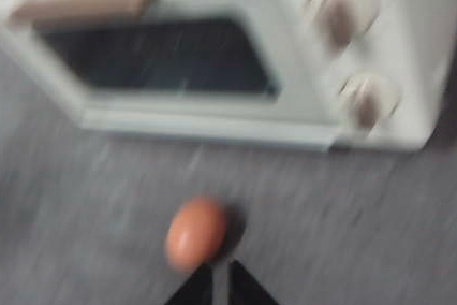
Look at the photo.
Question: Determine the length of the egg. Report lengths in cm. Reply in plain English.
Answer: It comes to about 6.0 cm.

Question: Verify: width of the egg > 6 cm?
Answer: No

